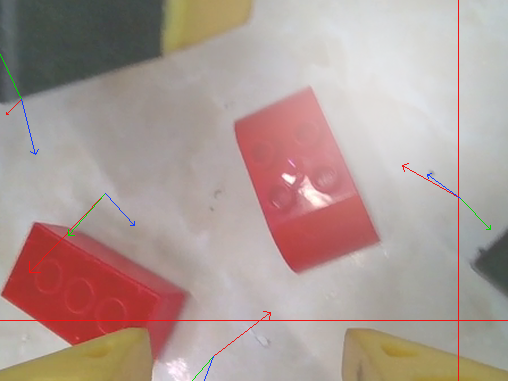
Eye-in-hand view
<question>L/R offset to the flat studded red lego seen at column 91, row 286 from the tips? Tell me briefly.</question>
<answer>Close to 5.6 cm left.</answer>
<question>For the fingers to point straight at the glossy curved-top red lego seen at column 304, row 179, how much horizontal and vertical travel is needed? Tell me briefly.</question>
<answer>Slide 1.9 cm right and 1.0 cm up.</answer>
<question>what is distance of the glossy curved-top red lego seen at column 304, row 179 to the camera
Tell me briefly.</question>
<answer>The camera is 14.7 cm from the glossy curved-top red lego seen at column 304, row 179.</answer>
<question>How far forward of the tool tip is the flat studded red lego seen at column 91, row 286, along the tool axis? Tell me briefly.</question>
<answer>6.2 cm along the approach axis.</answer>
